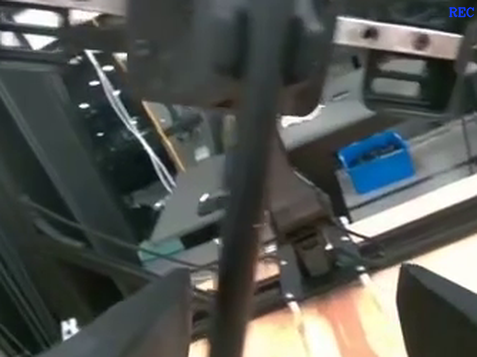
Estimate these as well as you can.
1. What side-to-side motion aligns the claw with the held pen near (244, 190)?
1.1 centimetres to the left.
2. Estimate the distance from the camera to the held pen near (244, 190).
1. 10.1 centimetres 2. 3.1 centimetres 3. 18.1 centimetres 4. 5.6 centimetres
1
